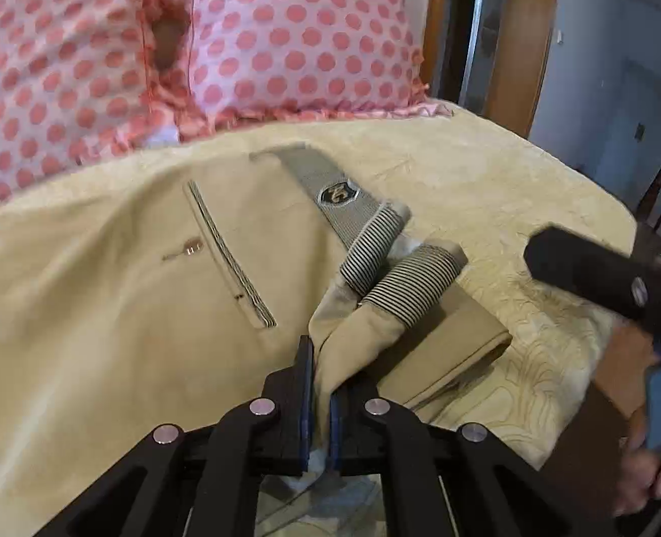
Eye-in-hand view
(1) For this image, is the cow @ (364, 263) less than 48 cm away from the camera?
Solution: no cow in view
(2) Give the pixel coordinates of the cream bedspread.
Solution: (499, 191)
